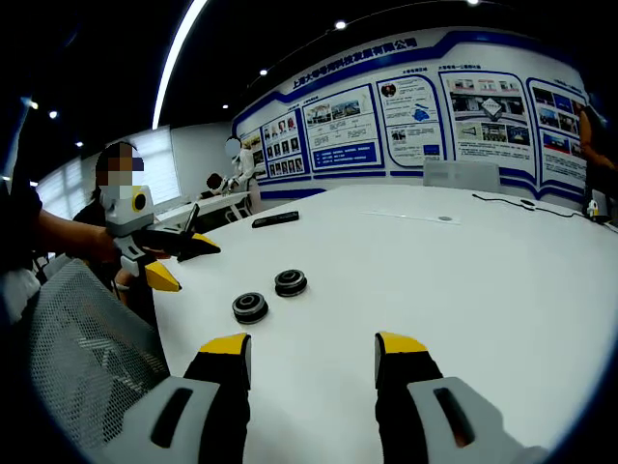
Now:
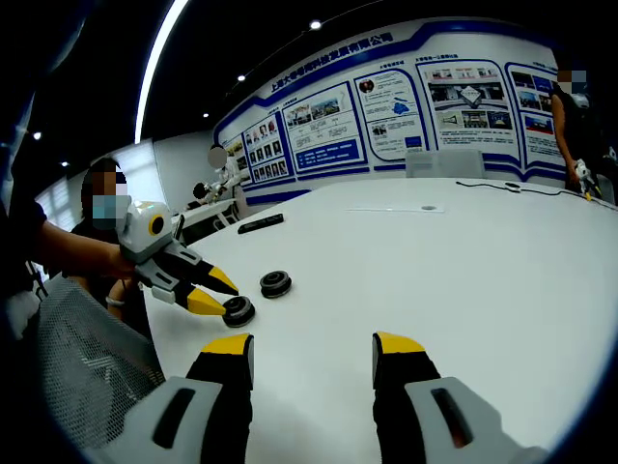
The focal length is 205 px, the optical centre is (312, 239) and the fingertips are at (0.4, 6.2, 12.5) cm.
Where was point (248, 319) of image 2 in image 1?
[260, 316]
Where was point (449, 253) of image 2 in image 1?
[463, 266]
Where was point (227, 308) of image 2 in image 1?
[239, 304]
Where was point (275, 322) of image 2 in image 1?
[287, 321]
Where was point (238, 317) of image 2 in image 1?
[250, 314]
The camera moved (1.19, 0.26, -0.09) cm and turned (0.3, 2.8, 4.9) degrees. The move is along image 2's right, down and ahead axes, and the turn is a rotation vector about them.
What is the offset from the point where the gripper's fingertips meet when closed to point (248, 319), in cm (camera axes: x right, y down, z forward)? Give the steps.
Match in image 1: (260, 316)
Lens distortion: small
Corrected for the turn = (260, 316) rotated by (-0.3, -2.8, -4.9) degrees = (256, 323)
Parallax in x = 256 - 248 = 8 px, too small to triangulate
Depth ≈ 22.2 cm
Right of the camera ≈ -7.7 cm
Down from the camera ≈ 9.5 cm
From the fingertips = (right, down, depth) - fingertips = (-7.7, 9.5, 22.2) - (0.4, 6.2, 12.5) = (-8.1, 3.3, 9.7) cm
Between the fingers? no
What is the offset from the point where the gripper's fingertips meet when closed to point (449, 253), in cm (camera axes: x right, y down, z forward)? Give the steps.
Match in image 1: (463, 266)
Lens distortion: too large to triangulate
Depth ≈ 25.8 cm
Right of the camera ≈ 20.6 cm
Down from the camera ≈ 2.1 cm
From the fingertips = (right, down, depth) - fingertips = (20.6, 2.1, 25.8) - (0.4, 6.2, 12.5) = (20.2, -4.1, 13.3) cm
Between the fingers? no
